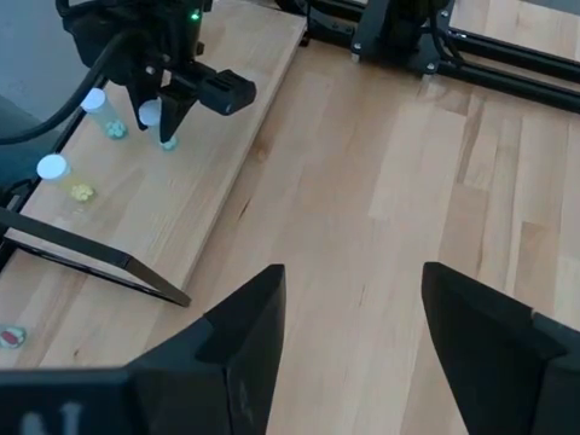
Suppose someone pokes the bottle @ (x=98, y=108) so it slides left in the picture; does it go away from the centre or toward the centre of the frame? -> away from the centre
Drag the bottle @ (x=98, y=108) horizontally toward the nearest side edge of the frame. Which of its sides is at the back, left or right? -> right
